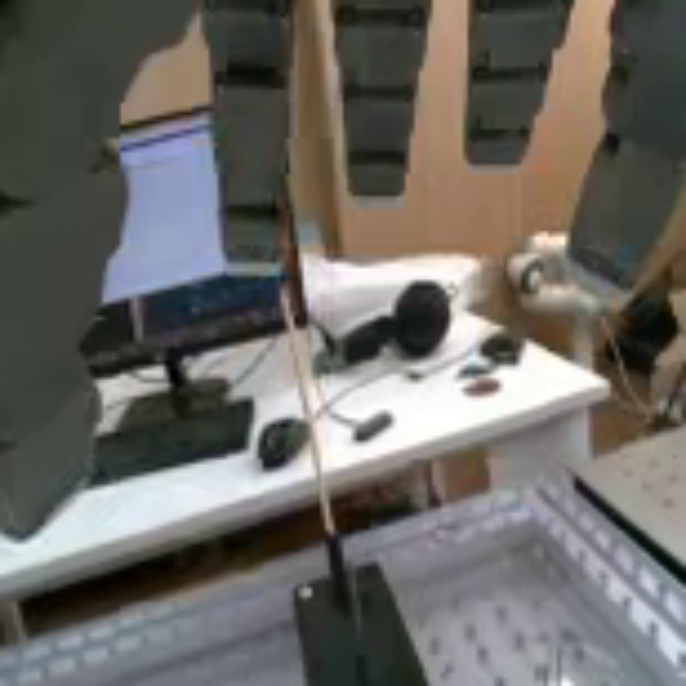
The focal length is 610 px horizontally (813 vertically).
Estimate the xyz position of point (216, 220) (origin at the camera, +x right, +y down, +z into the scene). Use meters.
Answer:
(-0.225, -0.162, 1.090)

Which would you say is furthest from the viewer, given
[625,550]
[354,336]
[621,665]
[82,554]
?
[354,336]

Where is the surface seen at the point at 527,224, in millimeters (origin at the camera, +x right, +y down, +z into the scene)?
(867, -415, 2891)

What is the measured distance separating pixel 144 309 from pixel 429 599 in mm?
808

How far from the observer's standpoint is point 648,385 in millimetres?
3005

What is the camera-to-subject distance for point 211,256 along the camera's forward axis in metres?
1.092

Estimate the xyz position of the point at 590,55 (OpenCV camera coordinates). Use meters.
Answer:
(1.163, -1.017, 2.918)

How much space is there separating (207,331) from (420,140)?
1.832 m

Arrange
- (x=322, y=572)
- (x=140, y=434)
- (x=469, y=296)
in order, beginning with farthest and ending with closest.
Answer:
(x=469, y=296) → (x=140, y=434) → (x=322, y=572)

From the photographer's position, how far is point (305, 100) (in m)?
2.654

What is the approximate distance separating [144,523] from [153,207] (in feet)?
1.575

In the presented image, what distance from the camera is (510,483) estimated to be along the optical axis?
2.864ft

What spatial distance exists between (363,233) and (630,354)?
1.503m

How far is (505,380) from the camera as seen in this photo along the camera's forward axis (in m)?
0.944

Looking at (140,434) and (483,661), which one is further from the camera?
(140,434)

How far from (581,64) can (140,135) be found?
2.453 metres

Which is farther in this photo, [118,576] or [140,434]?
[140,434]

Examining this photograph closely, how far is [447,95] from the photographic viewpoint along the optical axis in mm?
2728

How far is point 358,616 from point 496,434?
1.580ft

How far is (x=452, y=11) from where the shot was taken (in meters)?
2.706

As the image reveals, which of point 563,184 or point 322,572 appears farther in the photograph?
point 563,184

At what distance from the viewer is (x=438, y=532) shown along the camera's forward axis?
489 mm

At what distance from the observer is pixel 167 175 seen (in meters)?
1.084
